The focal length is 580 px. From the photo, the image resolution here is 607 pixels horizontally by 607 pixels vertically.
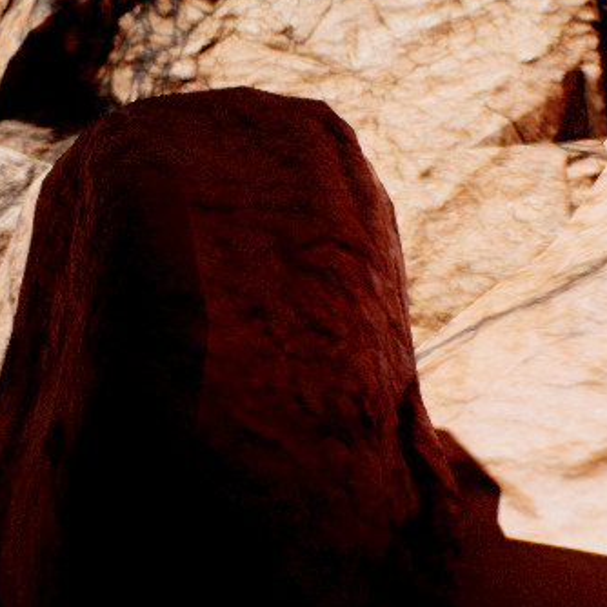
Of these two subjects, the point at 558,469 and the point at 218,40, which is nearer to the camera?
the point at 558,469

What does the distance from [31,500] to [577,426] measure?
4.65 metres

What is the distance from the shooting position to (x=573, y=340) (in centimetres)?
711

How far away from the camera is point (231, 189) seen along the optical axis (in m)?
2.43

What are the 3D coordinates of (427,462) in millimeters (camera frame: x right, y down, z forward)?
(448, 587, 2220)

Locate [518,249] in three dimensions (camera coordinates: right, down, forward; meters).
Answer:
(3.53, -0.90, 10.13)

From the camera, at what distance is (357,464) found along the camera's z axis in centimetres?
191

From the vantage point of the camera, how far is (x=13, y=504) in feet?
8.34

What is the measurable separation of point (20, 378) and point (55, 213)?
3.46ft

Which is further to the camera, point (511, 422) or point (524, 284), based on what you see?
point (524, 284)

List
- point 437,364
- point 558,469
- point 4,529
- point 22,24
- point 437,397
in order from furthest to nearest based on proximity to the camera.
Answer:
point 22,24, point 437,364, point 437,397, point 558,469, point 4,529

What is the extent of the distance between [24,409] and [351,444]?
2034 mm

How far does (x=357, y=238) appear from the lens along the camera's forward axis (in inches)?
95.5

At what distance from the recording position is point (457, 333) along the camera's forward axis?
866 centimetres

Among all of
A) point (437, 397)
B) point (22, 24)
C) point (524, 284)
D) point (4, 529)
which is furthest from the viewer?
point (22, 24)

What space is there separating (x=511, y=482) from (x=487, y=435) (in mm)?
750

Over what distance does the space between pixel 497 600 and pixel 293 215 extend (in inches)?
111

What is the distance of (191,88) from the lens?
13.8 m

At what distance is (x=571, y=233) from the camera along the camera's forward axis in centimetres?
1004

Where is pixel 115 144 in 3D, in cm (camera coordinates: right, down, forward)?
(-82, -69, 244)

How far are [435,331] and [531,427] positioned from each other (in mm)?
3989

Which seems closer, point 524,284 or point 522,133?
point 524,284

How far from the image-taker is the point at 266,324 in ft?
6.34
